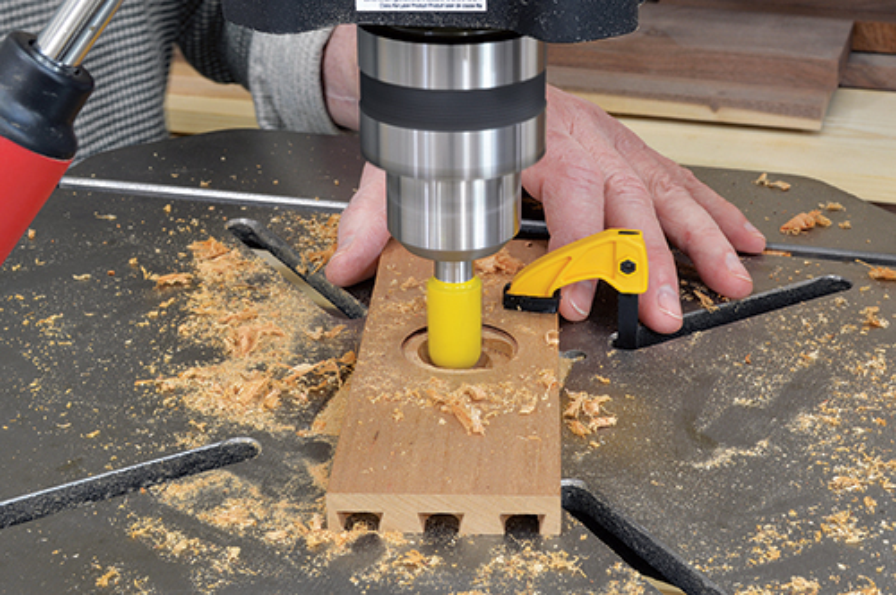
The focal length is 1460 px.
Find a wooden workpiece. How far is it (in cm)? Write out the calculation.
Pixel: (430, 436)
Opposite edges: (430, 264), (459, 529)
Size in pixels = sqrt((459 - 430)^2 + (529 - 264)^2) = 267 px
True size: about 9.2 cm
Depth = focal length * true size / size in pixels = 1460 * 9.2 / 267 = 50.3 cm
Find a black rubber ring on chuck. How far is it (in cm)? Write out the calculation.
Pixel: (452, 106)
Opposite edges: (361, 106), (545, 104)
Size in pixels = sqrt((545 - 361)^2 + (106 - 104)^2) = 184 px
True size: about 5.7 cm
Depth = focal length * true size / size in pixels = 1460 * 5.7 / 184 = 45.2 cm
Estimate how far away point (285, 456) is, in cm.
51.3
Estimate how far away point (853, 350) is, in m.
0.571
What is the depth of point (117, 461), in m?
0.508
